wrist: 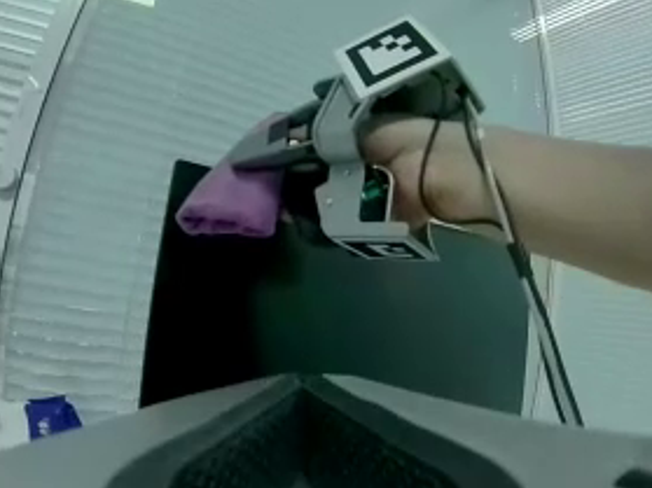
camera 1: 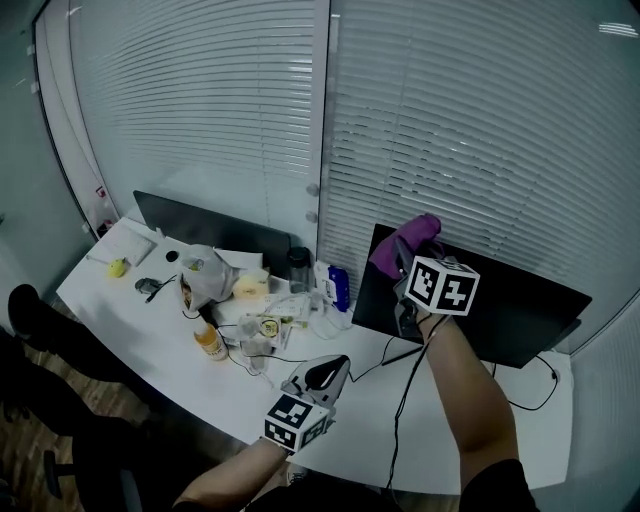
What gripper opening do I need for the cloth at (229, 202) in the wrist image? 8.0 centimetres.
